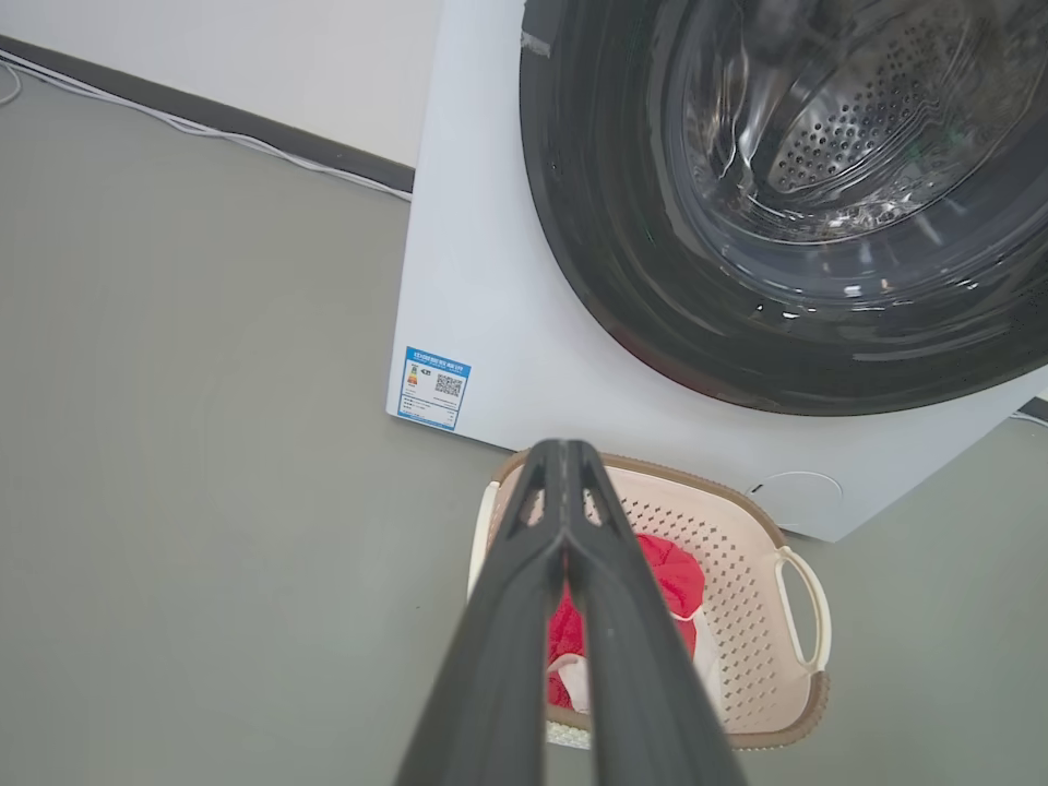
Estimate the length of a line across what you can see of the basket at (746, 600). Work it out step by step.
Real span ≈ 24.1 cm
Edge pixels: (689, 475), (807, 734)
Span in pixels = √((807 - 689)² + (734 - 475)²) = 285 px
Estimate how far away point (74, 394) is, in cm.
56.0
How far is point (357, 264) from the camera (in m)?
0.857
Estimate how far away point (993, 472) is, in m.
1.065
